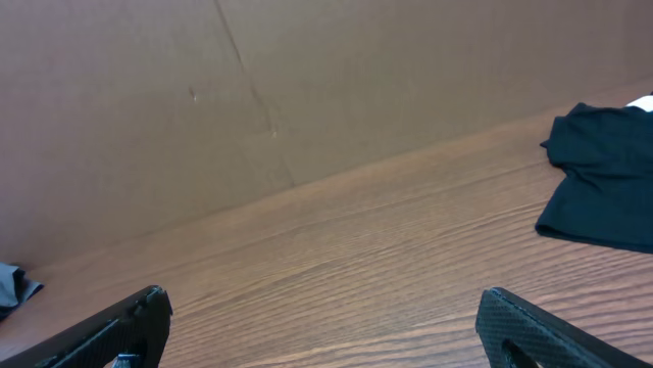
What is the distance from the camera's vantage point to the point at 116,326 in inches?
2.80

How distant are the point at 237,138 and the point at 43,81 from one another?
0.331 meters

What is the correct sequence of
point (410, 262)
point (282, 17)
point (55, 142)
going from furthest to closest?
point (55, 142), point (282, 17), point (410, 262)

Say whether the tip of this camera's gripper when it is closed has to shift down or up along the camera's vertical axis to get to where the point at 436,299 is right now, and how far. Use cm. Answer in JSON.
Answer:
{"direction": "down", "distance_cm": 7.5}

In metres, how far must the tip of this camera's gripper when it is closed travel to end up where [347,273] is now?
0.301

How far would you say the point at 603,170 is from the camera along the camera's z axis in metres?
0.368

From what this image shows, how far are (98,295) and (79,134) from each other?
0.949 ft

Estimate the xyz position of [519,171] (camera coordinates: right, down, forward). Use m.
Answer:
(0.265, -0.015, 0.444)

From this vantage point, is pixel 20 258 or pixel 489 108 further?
pixel 20 258

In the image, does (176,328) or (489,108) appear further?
(489,108)

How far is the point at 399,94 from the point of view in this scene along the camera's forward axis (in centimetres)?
57.1

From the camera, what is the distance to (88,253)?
0.720m

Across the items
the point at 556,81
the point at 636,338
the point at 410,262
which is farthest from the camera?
the point at 556,81

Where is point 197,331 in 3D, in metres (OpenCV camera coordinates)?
(-0.147, 0.174, 0.385)

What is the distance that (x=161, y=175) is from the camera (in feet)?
2.086

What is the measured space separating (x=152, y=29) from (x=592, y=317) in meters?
0.647

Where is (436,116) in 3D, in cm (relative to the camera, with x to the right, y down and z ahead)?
(20.0, -11.8, 58.7)

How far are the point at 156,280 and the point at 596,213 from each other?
0.583 m

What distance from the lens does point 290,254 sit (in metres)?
0.460

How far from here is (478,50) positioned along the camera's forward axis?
1.771 feet

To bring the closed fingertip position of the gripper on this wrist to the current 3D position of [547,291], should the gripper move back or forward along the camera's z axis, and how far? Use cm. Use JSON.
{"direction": "forward", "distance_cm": 18.3}

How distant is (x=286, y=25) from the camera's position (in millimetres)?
522

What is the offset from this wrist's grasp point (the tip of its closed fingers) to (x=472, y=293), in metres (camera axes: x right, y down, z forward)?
(0.138, 0.067, 0.208)

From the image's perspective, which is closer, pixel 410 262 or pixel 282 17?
pixel 410 262

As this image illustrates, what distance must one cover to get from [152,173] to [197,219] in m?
0.125

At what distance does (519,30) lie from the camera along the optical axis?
1.725ft

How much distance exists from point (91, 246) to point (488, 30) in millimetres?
881
